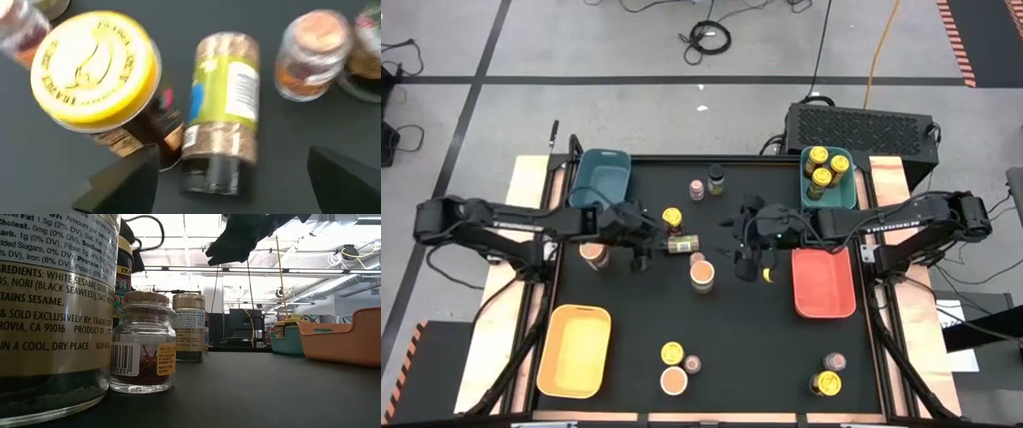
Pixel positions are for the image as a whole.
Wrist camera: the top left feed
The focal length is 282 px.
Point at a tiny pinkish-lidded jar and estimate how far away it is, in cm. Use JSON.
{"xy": [314, 59], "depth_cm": 16.9}
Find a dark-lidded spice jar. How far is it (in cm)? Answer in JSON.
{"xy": [219, 122], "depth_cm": 16.7}
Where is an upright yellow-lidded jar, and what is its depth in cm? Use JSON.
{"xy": [95, 68], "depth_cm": 11.1}
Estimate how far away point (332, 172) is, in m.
0.088
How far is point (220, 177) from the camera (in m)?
0.158
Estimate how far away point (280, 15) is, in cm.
24.7
